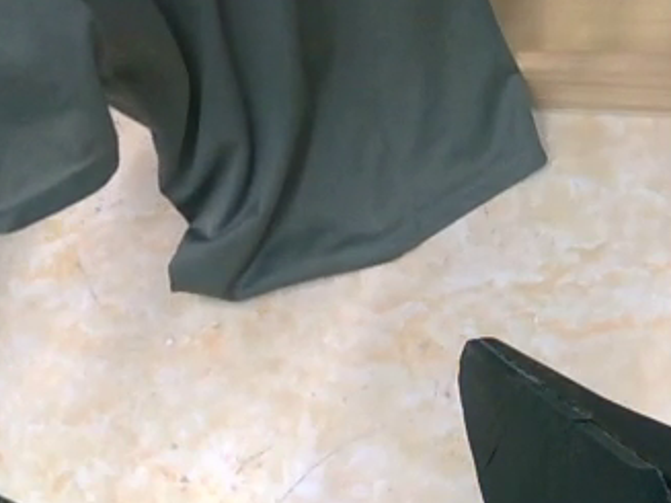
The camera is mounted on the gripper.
How far away from the viewer does the spot at pixel (251, 296) sit?
0.651 m
How far away from the viewer does the spot at pixel (259, 11) sit?
0.518 m
Is it the spot at pixel (222, 68) or the spot at pixel (17, 454) that's farther from the camera?
The spot at pixel (17, 454)
Any idea how far the spot at pixel (667, 284) is from the spot at pixel (232, 181)?
0.306 m
